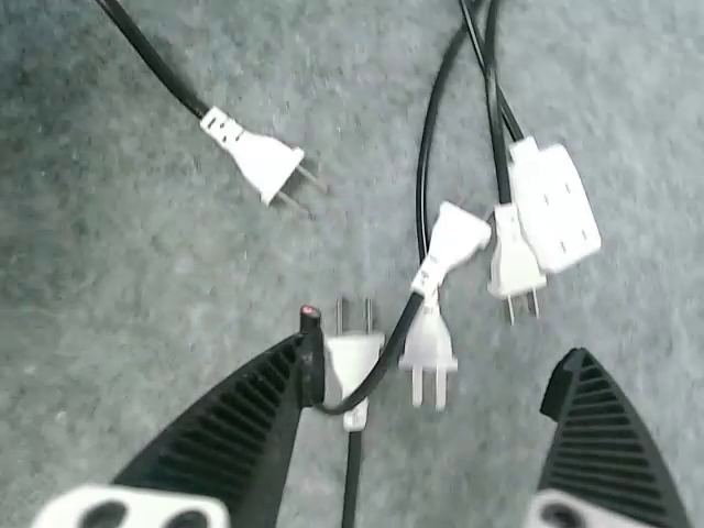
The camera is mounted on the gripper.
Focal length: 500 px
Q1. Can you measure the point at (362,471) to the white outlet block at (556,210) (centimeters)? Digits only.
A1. 15.9

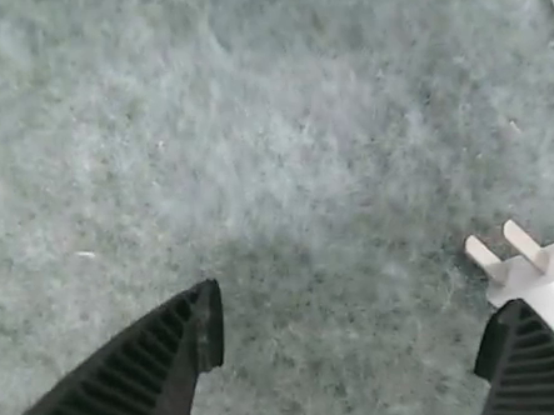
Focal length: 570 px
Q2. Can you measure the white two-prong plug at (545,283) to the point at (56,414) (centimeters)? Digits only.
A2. 12.2

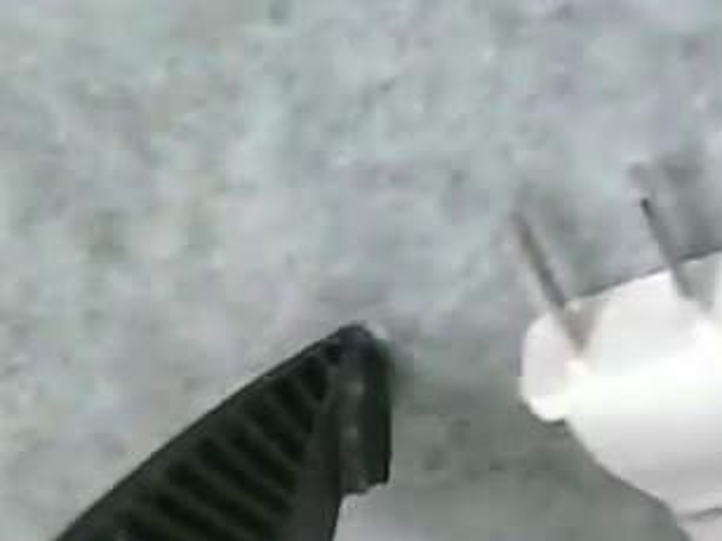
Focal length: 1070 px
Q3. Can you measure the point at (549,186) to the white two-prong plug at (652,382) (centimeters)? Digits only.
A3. 2.4

